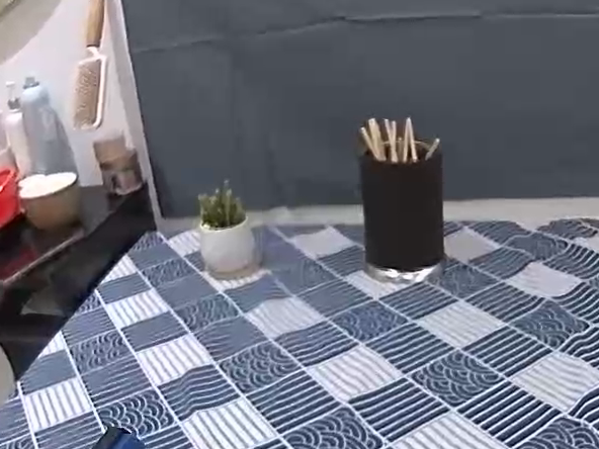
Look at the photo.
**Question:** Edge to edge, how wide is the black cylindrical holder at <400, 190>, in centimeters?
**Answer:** around 10.0 centimeters

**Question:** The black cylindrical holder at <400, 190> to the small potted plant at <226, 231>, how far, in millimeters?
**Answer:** around 240 millimeters

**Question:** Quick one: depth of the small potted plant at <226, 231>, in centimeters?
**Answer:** around 81.2 centimeters

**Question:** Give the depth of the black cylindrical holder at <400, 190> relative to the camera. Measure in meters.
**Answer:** around 0.765 meters

